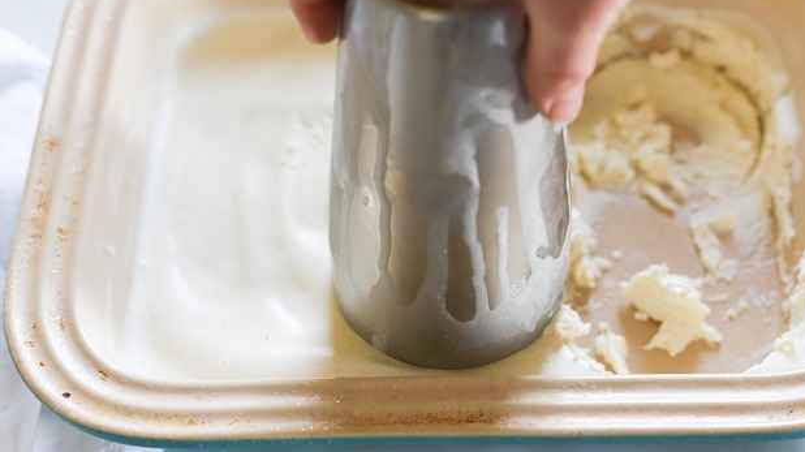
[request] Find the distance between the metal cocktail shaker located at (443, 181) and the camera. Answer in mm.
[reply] 546
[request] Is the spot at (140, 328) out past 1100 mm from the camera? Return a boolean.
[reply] false
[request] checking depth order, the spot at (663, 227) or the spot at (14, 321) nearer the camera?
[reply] spot at (14, 321)
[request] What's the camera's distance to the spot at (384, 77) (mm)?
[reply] 529
